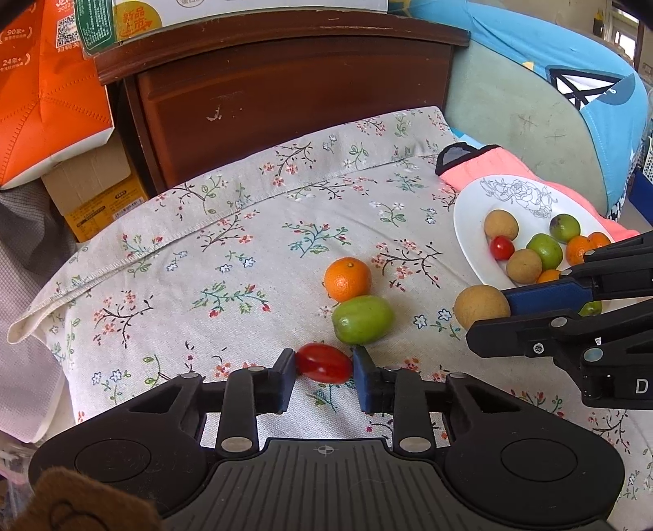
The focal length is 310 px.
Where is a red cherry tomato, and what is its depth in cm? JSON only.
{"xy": [320, 362], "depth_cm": 15.4}
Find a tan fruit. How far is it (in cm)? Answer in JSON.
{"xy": [477, 303], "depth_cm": 13.8}
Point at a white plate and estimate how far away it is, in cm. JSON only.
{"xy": [529, 199], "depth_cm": 26.0}
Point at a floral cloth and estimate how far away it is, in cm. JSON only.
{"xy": [205, 281], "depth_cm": 21.4}
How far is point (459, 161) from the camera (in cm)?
28.9
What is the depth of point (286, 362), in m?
0.13
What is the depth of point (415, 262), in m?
0.22
